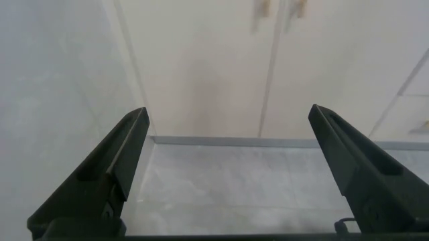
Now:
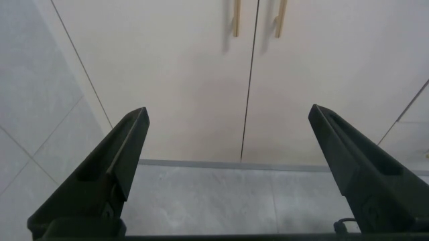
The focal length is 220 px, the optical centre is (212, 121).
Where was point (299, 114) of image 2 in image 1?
[314, 88]
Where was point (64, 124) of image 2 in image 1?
[113, 97]
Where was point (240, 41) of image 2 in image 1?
[267, 22]
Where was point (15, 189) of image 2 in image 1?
[83, 144]
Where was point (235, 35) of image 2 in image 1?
[264, 15]
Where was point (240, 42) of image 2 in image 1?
[267, 22]
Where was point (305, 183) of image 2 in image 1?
[316, 158]
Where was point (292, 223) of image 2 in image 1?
[307, 191]
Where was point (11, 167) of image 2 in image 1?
[81, 125]
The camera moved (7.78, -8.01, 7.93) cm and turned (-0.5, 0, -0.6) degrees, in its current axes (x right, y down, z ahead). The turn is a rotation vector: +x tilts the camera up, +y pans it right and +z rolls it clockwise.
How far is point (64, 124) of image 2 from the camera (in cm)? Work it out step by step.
In image 1: (113, 97)
Lens distortion: small
Without the rotation = (113, 97) rotated by (0.5, 0, 0.6) degrees = (113, 94)
Disparity in x = 113 − 64 = 49 px
Pixels from centre = 113 − 212 = -99 px
Depth = (focal length × move right − pixels from centre × move ahead) / disparity = (220 × 7.78 − (-99) × 7.93) / 49 = (1711.6 − (-785.07)) / 49 = 2496.67 / 49 = 51.0 cm
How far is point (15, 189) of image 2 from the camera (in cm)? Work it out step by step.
In image 1: (83, 144)
Lens distortion: small
Without the rotation = (83, 144) rotated by (0.5, 0, 0.6) degrees = (83, 141)
Disparity in x = 83 − 15 = 68 px
Pixels from centre = 83 − 212 = -129 px
Depth = (focal length × move right − pixels from centre × move ahead) / disparity = (220 × 7.78 − (-129) × 7.93) / 68 = (1711.6 − (-1022.97)) / 68 = 2734.57 / 68 = 40.2 cm
